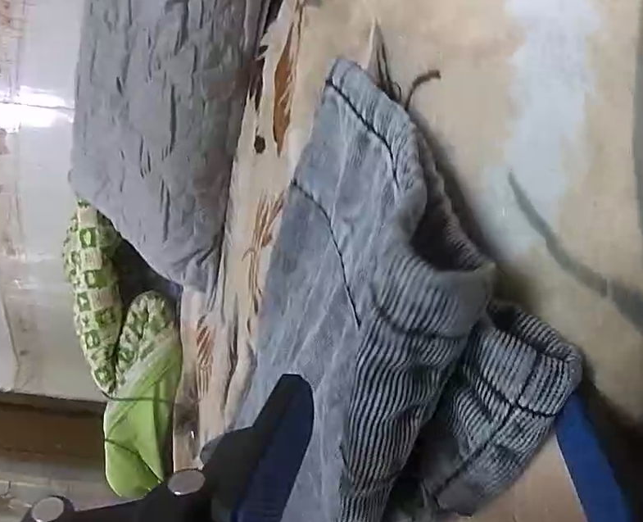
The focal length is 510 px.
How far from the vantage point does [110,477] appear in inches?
35.41

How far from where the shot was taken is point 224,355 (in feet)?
1.88

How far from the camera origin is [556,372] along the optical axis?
10.7cm

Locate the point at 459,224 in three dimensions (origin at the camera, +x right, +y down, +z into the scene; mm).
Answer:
(42, -11, 151)

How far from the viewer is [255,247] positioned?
18.33 inches

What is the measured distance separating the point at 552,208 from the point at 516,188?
1.5 centimetres

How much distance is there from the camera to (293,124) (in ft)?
1.30

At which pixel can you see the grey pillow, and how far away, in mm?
(167, 41), 523 mm

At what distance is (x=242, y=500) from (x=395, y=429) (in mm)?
75

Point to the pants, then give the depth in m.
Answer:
[387,328], 0.139 m

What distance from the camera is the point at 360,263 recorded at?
0.17 metres

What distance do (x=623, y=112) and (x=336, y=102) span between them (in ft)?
0.43

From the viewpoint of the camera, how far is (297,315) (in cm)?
24.2

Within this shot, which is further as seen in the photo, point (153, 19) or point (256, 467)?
point (153, 19)

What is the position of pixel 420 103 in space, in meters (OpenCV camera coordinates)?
(0.037, -0.061, 0.185)

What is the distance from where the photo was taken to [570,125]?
114 millimetres

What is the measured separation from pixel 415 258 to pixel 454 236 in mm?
17

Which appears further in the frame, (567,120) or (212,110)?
(212,110)

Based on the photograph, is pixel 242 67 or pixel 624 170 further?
pixel 242 67
